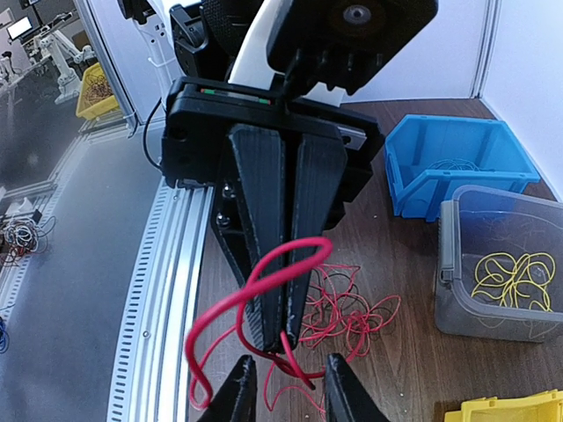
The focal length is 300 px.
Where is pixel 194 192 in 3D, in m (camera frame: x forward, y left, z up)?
(0.569, 0.179, 0.031)

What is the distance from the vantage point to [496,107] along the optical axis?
654mm

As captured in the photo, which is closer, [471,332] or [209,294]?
[471,332]

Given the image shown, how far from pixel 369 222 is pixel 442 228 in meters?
0.183

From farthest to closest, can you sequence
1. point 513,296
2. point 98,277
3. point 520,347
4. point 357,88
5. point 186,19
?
point 98,277, point 513,296, point 520,347, point 186,19, point 357,88

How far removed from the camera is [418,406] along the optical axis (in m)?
0.286

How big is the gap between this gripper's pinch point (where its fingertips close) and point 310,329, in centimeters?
30.5

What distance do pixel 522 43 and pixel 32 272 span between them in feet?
4.093

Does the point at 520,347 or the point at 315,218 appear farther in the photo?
the point at 520,347

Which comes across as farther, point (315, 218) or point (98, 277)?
point (98, 277)

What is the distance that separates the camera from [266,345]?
0.301ft

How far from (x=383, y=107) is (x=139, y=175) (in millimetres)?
614

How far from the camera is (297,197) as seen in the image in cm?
10.4

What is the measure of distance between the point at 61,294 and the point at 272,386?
1.428ft

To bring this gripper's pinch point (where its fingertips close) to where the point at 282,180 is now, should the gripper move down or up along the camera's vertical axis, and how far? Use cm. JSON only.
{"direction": "up", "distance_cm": 6.4}

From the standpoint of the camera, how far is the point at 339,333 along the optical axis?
1.197 feet

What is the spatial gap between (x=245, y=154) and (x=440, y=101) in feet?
2.546

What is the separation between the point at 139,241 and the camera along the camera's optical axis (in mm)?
508

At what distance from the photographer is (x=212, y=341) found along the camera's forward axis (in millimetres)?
378

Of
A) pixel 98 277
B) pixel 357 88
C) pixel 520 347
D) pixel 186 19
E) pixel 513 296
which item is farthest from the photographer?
pixel 98 277

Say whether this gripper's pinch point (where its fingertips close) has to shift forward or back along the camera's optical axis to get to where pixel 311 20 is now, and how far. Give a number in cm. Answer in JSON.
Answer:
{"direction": "back", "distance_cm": 2.6}

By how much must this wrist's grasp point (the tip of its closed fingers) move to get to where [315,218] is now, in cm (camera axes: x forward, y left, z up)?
(1.1, -0.9, 5.1)

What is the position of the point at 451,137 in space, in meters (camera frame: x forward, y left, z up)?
(0.476, -0.302, 0.130)

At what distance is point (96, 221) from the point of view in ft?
1.830

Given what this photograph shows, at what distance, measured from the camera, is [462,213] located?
351 mm

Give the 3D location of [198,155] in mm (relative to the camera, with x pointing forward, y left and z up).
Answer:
(124, 38, 23)

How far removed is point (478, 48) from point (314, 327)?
0.820 m
